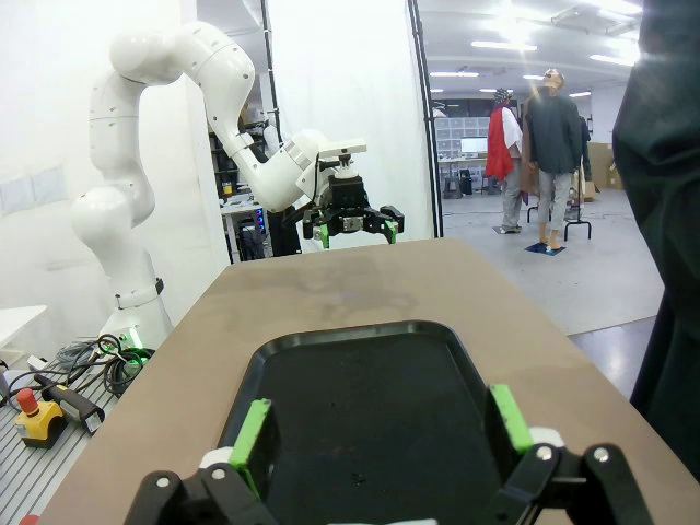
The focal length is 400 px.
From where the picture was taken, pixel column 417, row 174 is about 89.1 in away.
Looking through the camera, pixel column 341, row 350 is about 20.1 in away.
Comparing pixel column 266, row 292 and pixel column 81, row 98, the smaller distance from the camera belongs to pixel column 266, row 292.
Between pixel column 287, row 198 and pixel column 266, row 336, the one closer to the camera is pixel column 266, row 336.
